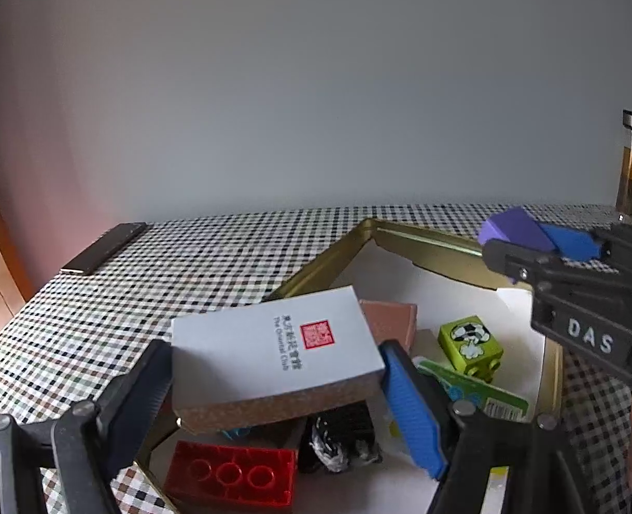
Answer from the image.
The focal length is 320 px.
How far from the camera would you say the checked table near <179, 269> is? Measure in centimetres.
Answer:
34.1
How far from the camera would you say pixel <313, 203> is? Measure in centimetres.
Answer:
48.8
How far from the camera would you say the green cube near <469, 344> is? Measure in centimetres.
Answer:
17.2
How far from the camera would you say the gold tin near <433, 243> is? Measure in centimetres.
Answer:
27.7
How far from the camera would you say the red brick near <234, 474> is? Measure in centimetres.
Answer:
12.0
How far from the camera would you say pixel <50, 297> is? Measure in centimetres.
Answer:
29.7
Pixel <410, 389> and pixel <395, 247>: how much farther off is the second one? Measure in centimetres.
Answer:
21.7
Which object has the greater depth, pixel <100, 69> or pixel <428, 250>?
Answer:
pixel <100, 69>
